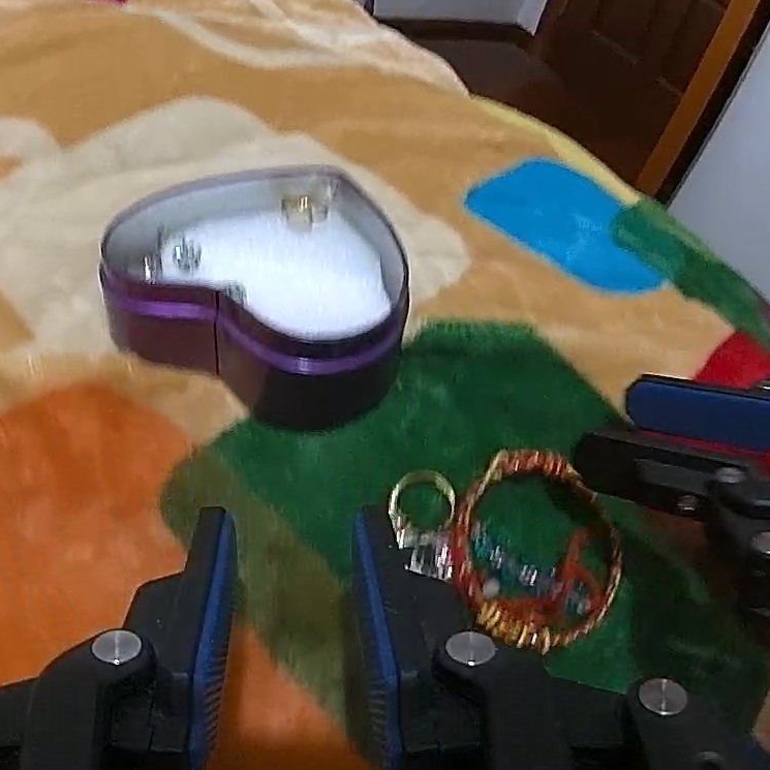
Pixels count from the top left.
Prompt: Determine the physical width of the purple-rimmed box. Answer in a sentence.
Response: I'd say 9.5cm.

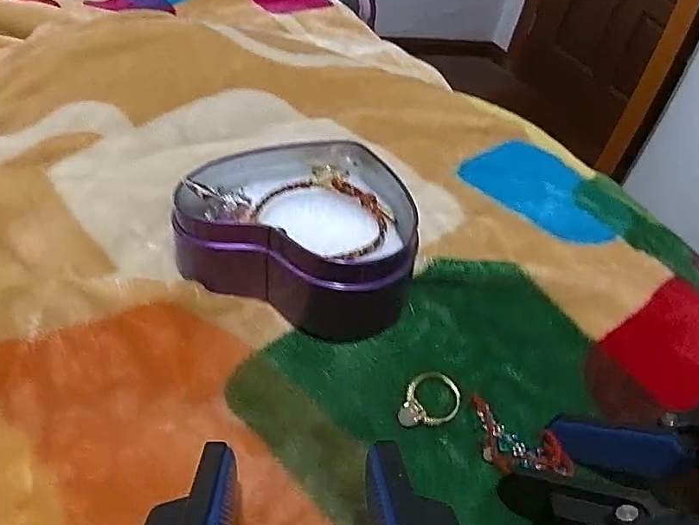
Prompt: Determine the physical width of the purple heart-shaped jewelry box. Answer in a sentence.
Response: I'd say 9.6cm.

